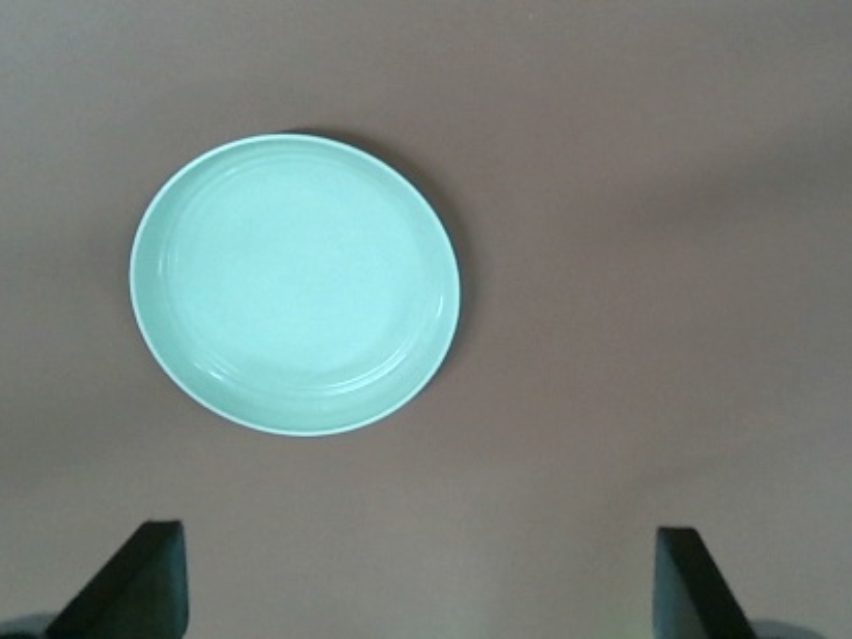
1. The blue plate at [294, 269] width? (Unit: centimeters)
19.7 cm
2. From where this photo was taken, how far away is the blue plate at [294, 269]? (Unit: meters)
0.498 m
